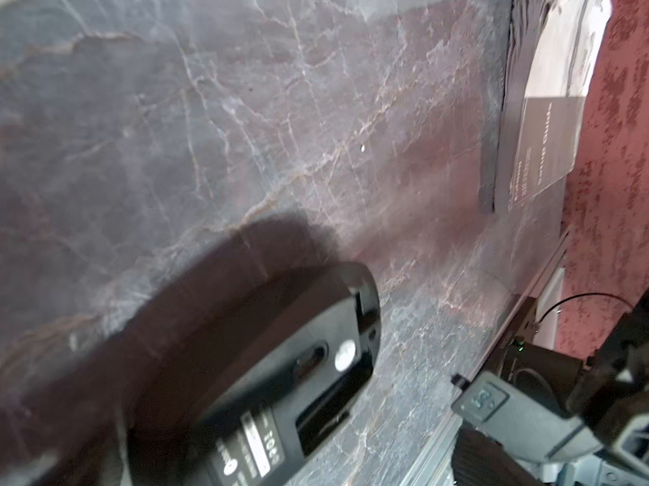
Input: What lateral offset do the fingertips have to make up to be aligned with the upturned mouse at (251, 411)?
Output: 10 mm left
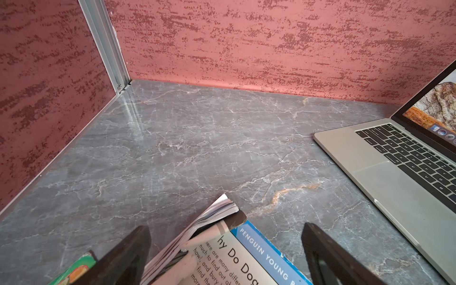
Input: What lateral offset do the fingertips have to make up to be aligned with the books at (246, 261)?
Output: 20 mm right
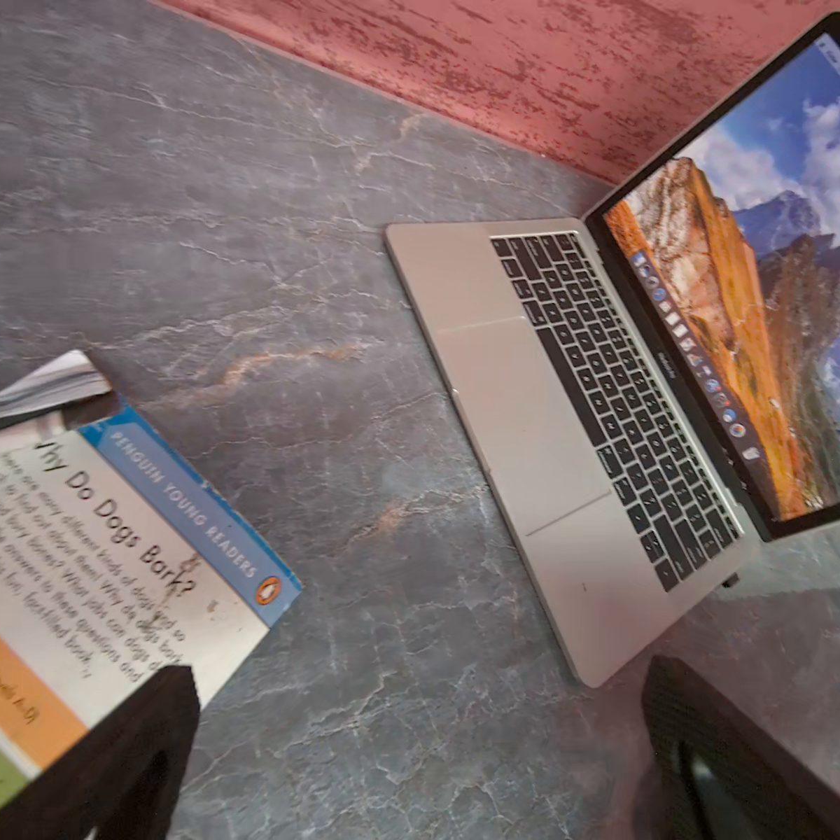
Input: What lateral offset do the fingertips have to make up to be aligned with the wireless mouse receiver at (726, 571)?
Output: 220 mm right
